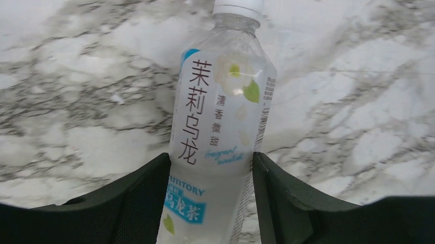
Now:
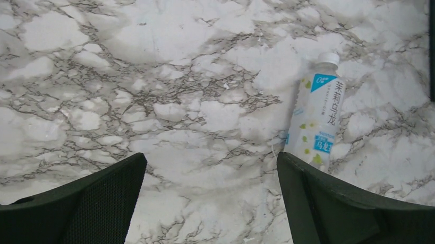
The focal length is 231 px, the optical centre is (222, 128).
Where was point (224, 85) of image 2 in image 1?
[114, 97]
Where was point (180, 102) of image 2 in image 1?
[21, 133]
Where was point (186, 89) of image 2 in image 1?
[30, 108]
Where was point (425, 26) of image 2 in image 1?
out of view
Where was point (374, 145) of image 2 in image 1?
[392, 174]
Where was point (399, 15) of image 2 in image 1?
out of view
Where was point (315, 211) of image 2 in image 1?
on the gripper
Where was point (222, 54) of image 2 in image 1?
[104, 36]
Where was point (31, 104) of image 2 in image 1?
out of view
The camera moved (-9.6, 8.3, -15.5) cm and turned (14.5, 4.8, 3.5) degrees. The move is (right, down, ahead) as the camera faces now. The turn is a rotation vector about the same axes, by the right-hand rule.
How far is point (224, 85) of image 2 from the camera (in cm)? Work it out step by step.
Match in image 1: (114, 97)
Lens distortion: small
Corrected for the turn = (114, 97) rotated by (-14.5, -4.8, -3.5) degrees = (89, 163)
Disparity in x = 89 - 224 = -135 px
Pixels from centre = 89 - 222 = -133 px
Depth = (focal length * move right - pixels from centre * move ahead) / disparity = (231 * (-9.6) - (-133) * (-15.5)) / (-135) = (-2217.6 - 2061.5) / (-135) = -4279.1 / (-135) = 31.7 cm
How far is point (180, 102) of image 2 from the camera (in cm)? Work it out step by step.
Match in image 1: (21, 133)
Lens distortion: small
Corrected for the turn = (21, 133) rotated by (-14.5, -4.8, -3.5) degrees = (-24, 211)
Disparity in x = -24 - 180 = -204 px
Pixels from centre = -24 - 222 = -246 px
Depth = (focal length * move right - pixels from centre * move ahead) / disparity = (231 * (-9.6) - (-246) * (-15.5)) / (-204) = (-2217.6 - 3813) / (-204) = -6030.6 / (-204) = 29.6 cm
